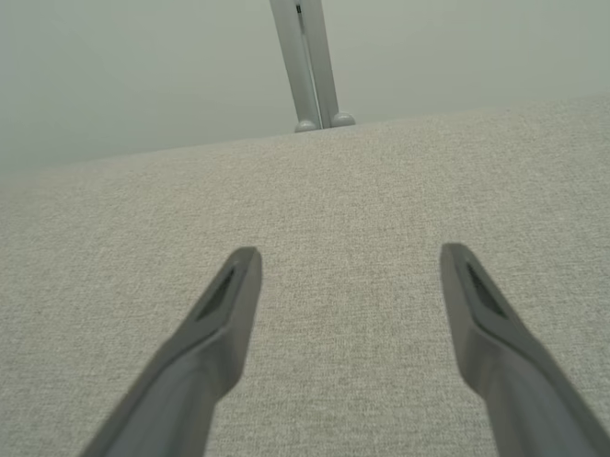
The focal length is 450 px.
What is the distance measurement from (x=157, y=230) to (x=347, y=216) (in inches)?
5.25

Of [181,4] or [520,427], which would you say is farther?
[181,4]

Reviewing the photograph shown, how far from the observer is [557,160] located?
11.76 inches

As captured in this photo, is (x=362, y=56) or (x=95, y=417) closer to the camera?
(x=95, y=417)

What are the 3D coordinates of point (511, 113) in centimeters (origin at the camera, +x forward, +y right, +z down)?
(37.6, 17.7, -9.9)

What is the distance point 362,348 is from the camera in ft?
0.685

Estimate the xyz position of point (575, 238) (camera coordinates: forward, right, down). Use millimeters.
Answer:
(237, 148, 6)

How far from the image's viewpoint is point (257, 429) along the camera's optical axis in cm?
19.0

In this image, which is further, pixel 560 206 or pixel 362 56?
pixel 362 56

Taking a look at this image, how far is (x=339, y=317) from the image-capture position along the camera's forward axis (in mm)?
225

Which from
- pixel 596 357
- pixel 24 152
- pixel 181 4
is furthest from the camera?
pixel 24 152

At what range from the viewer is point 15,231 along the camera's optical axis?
366mm

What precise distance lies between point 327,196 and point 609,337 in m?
0.184

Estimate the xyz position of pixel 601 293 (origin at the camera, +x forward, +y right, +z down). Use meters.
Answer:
(0.206, 0.142, 0.031)

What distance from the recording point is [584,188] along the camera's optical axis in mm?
269

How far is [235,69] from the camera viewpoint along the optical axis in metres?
0.677

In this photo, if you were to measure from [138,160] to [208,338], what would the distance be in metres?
0.387

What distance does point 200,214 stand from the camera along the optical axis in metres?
0.326

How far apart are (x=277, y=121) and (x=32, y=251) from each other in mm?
454

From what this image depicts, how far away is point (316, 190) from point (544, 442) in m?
0.264

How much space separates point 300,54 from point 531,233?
500mm

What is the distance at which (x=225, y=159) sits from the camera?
39.4cm

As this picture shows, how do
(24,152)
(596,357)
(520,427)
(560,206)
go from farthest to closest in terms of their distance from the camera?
(24,152)
(560,206)
(596,357)
(520,427)
